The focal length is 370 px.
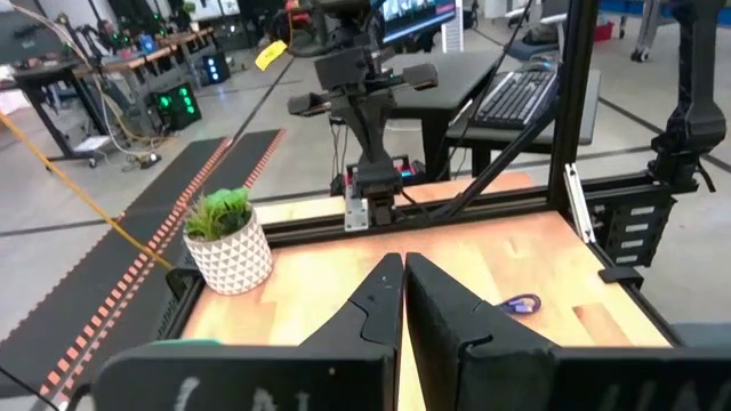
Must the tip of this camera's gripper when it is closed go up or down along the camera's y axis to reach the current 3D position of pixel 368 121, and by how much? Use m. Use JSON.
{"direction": "up", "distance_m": 0.126}

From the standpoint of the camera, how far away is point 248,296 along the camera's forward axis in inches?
26.57

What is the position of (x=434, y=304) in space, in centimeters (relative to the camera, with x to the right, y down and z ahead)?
(1.3, 1.9, 7.3)

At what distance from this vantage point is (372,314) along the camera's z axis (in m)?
0.067

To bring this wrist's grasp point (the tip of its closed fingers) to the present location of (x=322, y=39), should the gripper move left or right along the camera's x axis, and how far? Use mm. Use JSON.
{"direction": "left", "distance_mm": 59}

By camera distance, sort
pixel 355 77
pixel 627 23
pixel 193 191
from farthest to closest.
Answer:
pixel 627 23 > pixel 193 191 > pixel 355 77

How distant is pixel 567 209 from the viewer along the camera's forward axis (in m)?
0.746

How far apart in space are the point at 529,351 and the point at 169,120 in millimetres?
5149

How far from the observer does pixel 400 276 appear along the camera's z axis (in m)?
0.086

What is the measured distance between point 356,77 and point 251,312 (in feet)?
1.457

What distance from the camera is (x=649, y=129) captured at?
2.839 metres

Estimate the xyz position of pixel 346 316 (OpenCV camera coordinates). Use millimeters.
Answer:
(-4, 19, 66)

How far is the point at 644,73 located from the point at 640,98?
82.6 centimetres

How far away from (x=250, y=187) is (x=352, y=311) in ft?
9.851

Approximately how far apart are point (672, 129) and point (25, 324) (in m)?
2.808

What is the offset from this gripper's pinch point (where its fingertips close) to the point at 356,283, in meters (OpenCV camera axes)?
(-0.031, 0.114, 0.553)

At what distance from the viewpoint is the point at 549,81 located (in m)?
1.145

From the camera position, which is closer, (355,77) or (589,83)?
(355,77)

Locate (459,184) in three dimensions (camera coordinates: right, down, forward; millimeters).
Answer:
(220, -60, 894)

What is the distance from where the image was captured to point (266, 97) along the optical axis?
505.8 centimetres

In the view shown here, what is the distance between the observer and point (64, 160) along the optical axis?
4079 mm

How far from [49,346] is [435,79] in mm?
2270

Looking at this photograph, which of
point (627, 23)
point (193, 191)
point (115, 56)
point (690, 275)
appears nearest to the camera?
point (690, 275)

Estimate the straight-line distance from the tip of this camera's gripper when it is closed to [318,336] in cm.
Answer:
5.3

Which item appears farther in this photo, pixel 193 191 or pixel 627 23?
pixel 627 23

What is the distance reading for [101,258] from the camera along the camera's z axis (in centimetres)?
236.9

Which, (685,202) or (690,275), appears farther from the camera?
(685,202)
